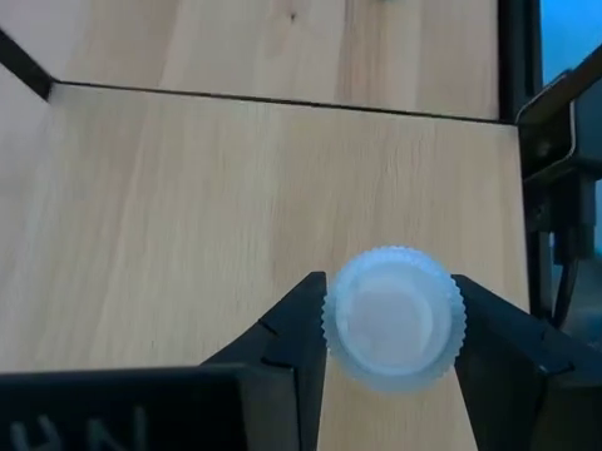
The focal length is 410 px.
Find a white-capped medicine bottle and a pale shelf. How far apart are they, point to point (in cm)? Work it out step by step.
White-capped medicine bottle: pixel (391, 317), depth ~ 9.2 cm
Pale shelf: pixel (201, 214), depth ~ 15.8 cm
Gap across the image ~ 7.3 cm
Depth gap = 15.8 - 9.2 = 6.6 cm
Total distance = sqrt(gap across the image**2 + depth gap**2) = sqrt(7.3**2 + 6.6**2) = 9.8 cm
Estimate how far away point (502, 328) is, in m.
0.075
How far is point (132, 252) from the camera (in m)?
0.151
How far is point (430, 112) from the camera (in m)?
0.235
